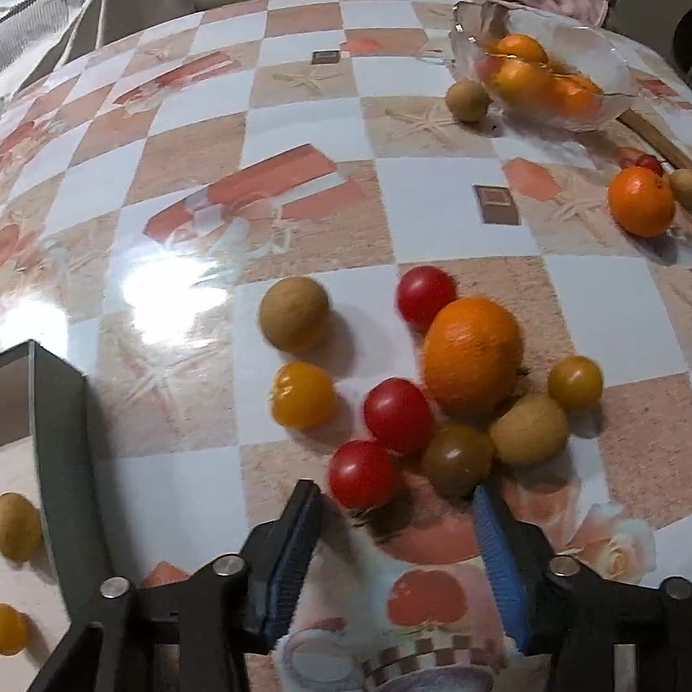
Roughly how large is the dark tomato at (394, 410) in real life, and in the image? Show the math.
Physical size: about 2.4 cm
Edge pixels: (379, 384), (418, 449)
Size in the image = sqrt((418 - 379)^2 + (449 - 384)^2) = 76 px
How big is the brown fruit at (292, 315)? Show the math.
Physical size: about 2.5 cm
Edge pixels: (282, 350), (304, 277)
Size in the image = sqrt((304 - 282)^2 + (350 - 277)^2) = 76 px
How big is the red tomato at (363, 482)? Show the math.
Physical size: about 2.1 cm
Edge pixels: (350, 440), (371, 507)
Size in the image = sqrt((371 - 350)^2 + (507 - 440)^2) = 70 px
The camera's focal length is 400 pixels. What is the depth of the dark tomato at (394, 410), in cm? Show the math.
Distance = focal length * physical size / size in the image = 400 * 2.4 / 76 = 12.6 cm
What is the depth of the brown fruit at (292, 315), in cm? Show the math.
Distance = focal length * physical size / size in the image = 400 * 2.5 / 76 = 13.2 cm
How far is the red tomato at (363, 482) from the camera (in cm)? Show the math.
Distance = focal length * physical size / size in the image = 400 * 2.1 / 70 = 12.0 cm
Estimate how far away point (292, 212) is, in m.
0.158
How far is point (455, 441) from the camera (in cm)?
11.9
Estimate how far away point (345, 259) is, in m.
0.153
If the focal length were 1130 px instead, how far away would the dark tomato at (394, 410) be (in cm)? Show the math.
Distance = focal length * physical size / size in the image = 1130 * 2.4 / 76 = 35.7 cm
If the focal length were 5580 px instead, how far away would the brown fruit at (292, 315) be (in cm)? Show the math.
Distance = focal length * physical size / size in the image = 5580 * 2.5 / 76 = 183.6 cm
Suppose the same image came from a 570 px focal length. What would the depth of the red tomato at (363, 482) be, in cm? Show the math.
Distance = focal length * physical size / size in the image = 570 * 2.1 / 70 = 17.1 cm
